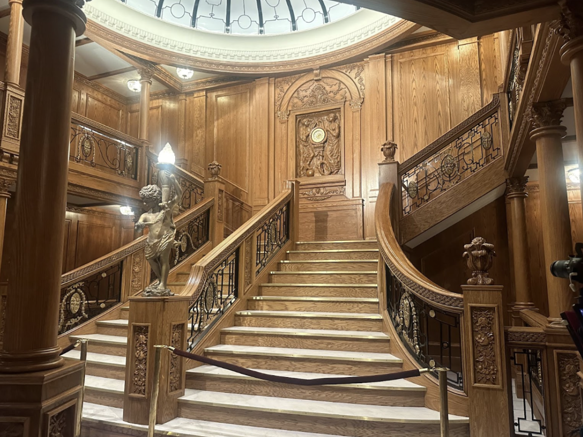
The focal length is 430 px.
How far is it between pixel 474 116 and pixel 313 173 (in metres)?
3.60

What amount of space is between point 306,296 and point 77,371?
3344mm

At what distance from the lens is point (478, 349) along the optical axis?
3.35 m

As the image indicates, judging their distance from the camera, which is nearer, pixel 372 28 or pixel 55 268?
pixel 55 268

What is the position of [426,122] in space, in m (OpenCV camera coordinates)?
(2.58, -1.85, 8.22)

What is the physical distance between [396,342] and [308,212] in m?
4.87

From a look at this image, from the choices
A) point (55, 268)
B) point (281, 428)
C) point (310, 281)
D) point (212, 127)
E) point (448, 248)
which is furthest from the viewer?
point (212, 127)

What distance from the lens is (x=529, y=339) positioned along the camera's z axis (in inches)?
138

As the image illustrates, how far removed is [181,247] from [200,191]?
2045 millimetres

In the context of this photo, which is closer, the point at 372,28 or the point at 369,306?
the point at 369,306

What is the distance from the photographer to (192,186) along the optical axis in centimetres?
846

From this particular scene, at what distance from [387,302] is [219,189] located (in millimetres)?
4024

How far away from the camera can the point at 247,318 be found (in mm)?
5137

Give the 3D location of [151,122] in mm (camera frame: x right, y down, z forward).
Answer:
(-3449, -2356, 10469)

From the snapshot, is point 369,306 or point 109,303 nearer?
point 369,306

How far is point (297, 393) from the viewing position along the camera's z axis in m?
3.87

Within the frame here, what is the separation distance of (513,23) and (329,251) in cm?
387

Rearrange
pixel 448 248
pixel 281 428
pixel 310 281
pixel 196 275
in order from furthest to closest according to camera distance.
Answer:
pixel 448 248 → pixel 310 281 → pixel 196 275 → pixel 281 428

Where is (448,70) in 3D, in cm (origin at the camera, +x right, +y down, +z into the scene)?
(298, -280, 815)

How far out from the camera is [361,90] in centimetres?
886

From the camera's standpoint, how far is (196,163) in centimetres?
1000

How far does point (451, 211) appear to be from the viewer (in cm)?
596

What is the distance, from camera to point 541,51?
3.70m
